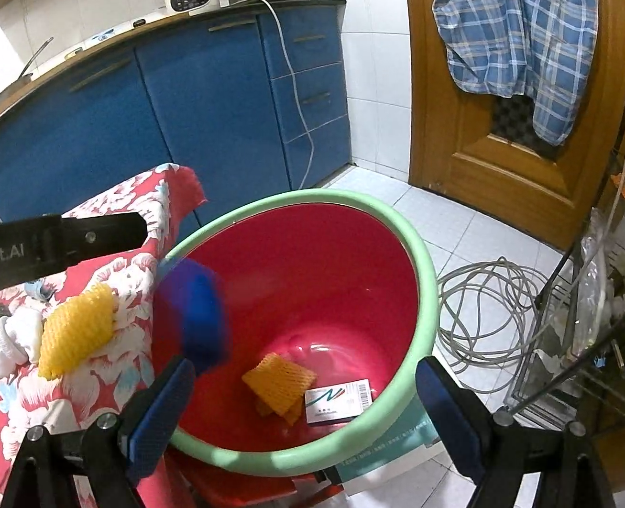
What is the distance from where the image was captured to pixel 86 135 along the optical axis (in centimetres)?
48.2

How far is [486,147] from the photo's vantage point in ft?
2.77

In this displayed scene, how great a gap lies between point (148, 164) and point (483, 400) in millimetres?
1026

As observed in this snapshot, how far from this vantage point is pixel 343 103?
3.658 feet

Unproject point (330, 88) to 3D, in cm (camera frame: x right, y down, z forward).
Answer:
(7.0, -64.7, 101.8)

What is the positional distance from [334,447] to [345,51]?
1.25m

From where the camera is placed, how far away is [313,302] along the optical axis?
374mm

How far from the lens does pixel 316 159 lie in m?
1.14

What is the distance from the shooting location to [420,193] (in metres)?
1.15

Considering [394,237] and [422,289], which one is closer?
[422,289]

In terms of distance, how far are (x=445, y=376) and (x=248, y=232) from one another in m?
0.25

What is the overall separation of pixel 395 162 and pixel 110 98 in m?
1.07

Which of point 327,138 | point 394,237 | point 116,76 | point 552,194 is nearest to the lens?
point 394,237

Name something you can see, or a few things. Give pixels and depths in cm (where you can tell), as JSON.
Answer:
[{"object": "red basin", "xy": [424, 267], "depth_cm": 18.3}, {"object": "yellow foam net", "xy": [76, 328]}, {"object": "medicine box", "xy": [338, 400], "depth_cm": 35.0}, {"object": "blurred blue cloth", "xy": [196, 313]}]

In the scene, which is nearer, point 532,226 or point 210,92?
point 210,92

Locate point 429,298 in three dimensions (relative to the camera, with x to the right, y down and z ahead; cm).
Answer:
(7.2, 2.6, 16.8)

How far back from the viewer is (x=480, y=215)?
101.6cm

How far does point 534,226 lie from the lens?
860 millimetres
